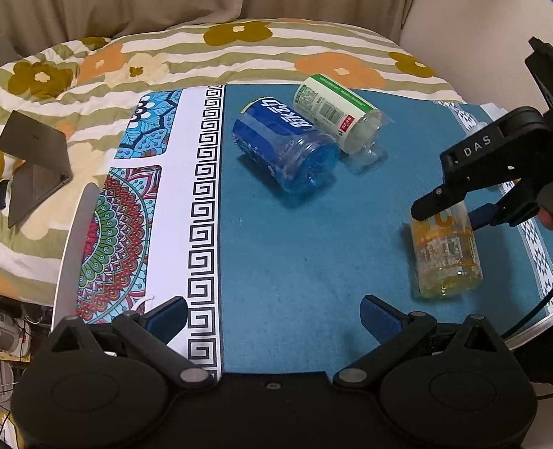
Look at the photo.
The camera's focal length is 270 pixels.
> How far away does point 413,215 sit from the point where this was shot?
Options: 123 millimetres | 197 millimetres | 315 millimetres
197 millimetres
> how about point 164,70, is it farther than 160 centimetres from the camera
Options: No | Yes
No
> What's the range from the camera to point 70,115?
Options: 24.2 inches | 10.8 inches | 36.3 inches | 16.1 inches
24.2 inches
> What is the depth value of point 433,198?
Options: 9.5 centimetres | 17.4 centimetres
17.4 centimetres
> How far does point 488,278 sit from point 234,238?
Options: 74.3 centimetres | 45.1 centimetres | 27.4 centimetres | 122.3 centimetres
27.4 centimetres
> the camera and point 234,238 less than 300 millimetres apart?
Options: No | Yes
Yes
